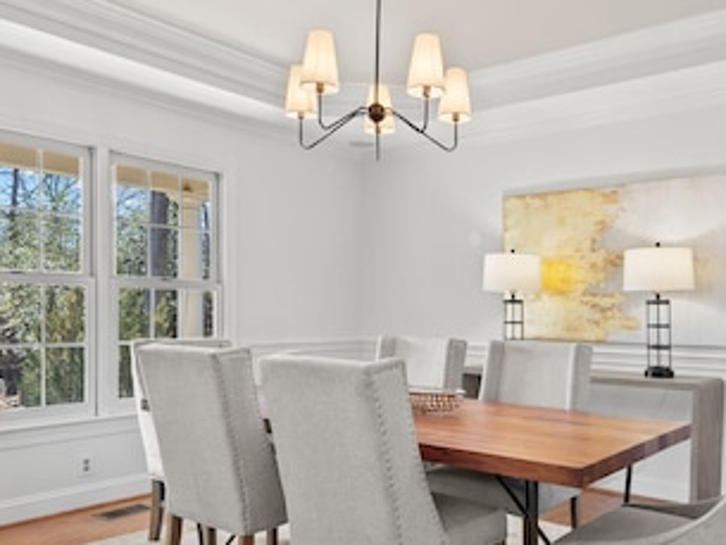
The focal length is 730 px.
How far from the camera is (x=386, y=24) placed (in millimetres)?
3720

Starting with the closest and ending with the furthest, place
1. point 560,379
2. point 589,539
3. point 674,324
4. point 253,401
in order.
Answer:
point 589,539
point 253,401
point 560,379
point 674,324

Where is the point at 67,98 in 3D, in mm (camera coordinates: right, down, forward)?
(-1580, -936, 4166)

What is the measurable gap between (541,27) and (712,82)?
1.01 m

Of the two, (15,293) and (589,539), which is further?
(15,293)

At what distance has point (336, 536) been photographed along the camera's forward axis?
208cm

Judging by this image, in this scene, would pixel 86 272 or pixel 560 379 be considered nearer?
pixel 560 379

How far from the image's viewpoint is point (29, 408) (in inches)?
159

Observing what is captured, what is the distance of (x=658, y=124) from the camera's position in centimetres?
417

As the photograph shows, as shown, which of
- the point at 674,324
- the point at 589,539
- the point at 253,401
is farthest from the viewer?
the point at 674,324

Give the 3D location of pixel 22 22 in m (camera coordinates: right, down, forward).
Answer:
(-1.50, -1.11, 3.46)

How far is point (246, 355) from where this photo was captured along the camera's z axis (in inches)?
97.3

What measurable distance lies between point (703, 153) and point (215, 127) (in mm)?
2997

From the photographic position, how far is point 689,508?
83.7 inches

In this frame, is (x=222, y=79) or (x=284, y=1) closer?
(x=284, y=1)

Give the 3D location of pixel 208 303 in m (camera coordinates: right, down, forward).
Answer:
(-0.99, 0.21, 4.88)

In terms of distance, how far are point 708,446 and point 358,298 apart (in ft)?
9.65

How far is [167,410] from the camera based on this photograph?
102 inches

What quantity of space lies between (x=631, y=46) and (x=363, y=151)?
7.86 ft

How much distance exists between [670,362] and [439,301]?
1.74 meters

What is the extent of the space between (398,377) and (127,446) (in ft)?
9.50

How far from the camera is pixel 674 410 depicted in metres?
4.04

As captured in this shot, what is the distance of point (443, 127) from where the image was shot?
5.13 m
